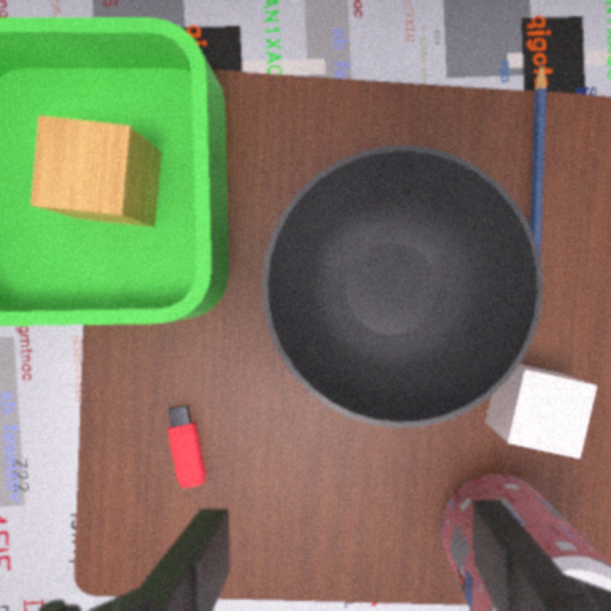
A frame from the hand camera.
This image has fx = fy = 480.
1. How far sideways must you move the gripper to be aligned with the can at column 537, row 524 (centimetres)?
9.8 centimetres to the right
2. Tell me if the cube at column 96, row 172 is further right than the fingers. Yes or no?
no
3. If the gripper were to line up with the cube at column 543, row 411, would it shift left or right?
right
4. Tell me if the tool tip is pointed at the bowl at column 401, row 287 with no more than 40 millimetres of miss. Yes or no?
no
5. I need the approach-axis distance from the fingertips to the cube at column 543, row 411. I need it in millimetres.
138 millimetres
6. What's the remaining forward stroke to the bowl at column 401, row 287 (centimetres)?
17.7 centimetres
